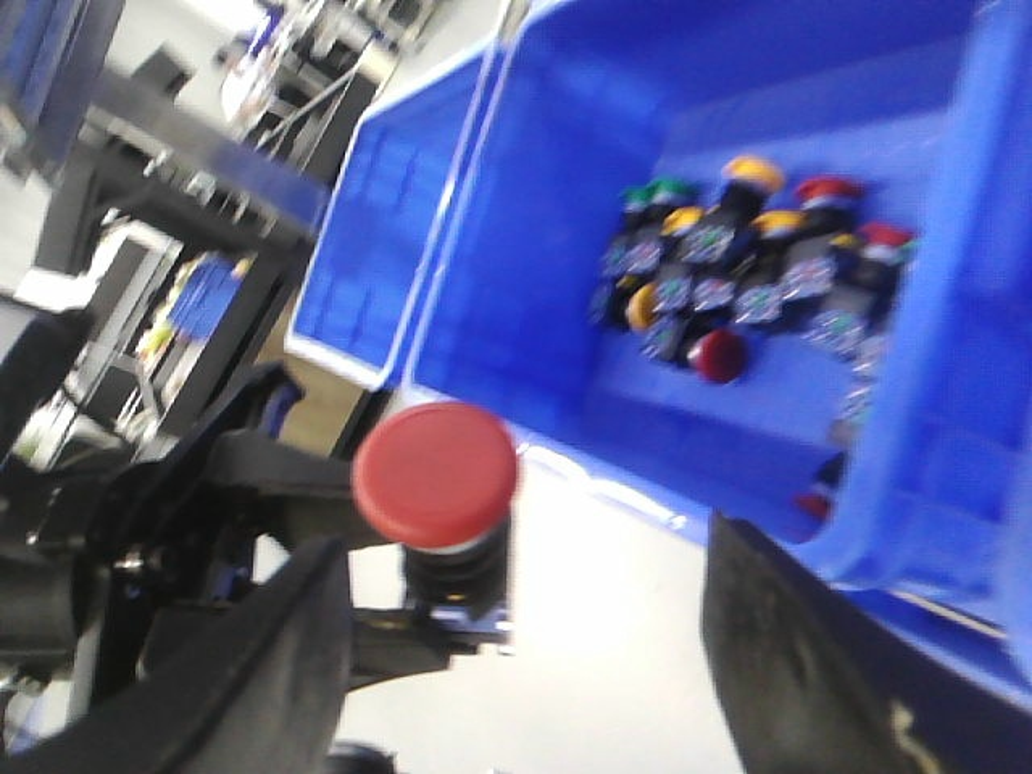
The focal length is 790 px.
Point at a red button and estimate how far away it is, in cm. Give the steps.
Pixel: (436, 471)
Edges: (352, 476), (516, 476)
Size in the image = 516 - 352 = 164 px
Actual size ≈ 3.7 cm
Distance = focal length × actual size / size in the image = 790 × 3.7 / 164 = 17.8 cm
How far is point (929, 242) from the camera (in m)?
0.261
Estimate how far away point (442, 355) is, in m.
0.625
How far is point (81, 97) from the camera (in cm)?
90.8
